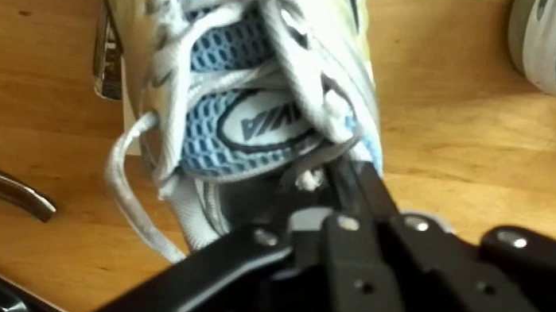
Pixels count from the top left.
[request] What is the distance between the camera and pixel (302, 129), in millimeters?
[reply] 169 millimeters
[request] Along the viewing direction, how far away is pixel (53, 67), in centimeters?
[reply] 30.1 centimeters
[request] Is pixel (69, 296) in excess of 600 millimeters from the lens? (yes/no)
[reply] no
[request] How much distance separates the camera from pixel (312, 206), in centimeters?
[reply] 15.8 centimeters
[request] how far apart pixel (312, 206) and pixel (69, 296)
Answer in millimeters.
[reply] 286 millimeters
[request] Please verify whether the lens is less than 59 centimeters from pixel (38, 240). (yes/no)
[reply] yes
